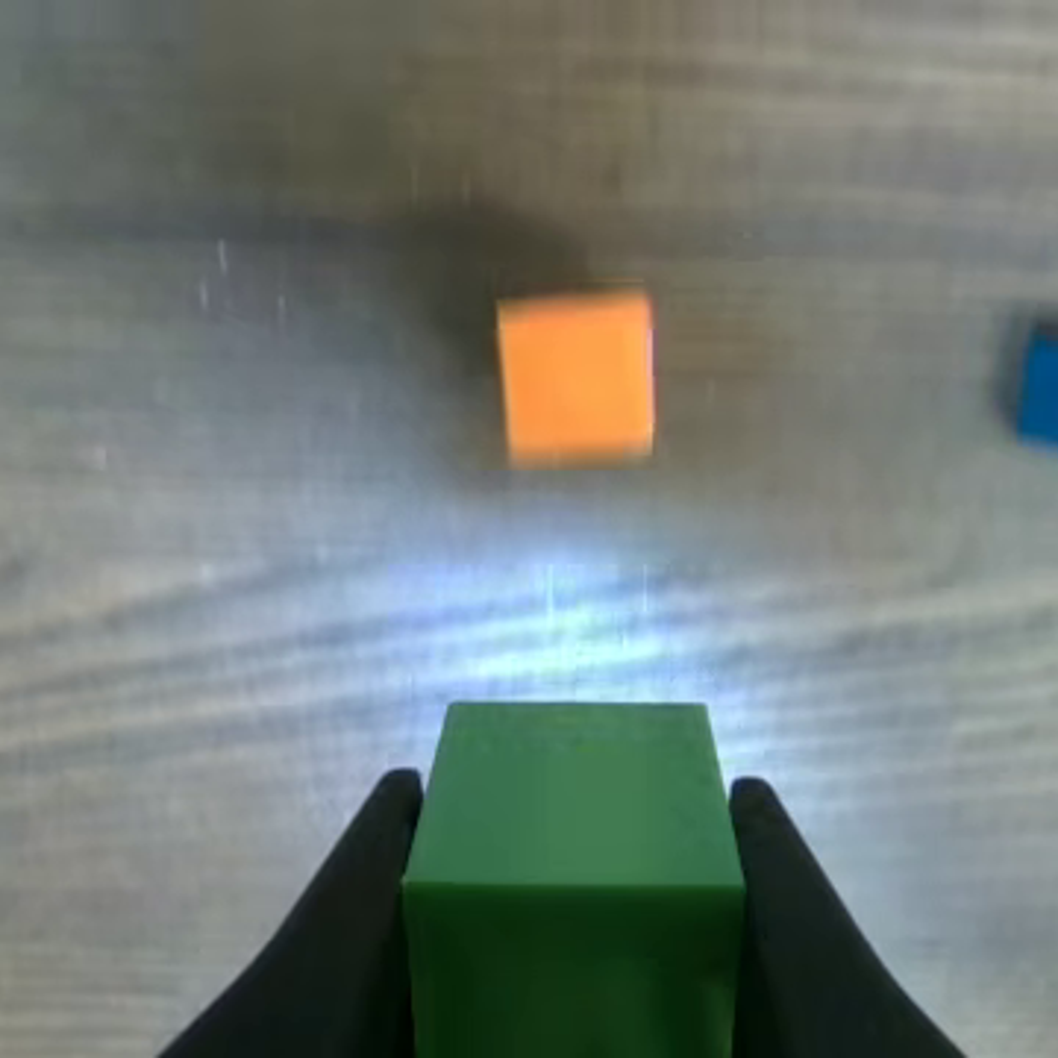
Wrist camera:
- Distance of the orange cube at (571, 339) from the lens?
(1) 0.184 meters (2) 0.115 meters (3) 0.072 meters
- (1) 0.184 meters
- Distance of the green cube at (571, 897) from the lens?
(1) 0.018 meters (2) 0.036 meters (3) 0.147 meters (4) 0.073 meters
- (4) 0.073 meters
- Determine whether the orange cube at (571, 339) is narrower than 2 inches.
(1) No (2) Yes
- (2) Yes
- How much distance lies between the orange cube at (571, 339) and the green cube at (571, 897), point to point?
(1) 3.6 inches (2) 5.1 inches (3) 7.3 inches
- (2) 5.1 inches
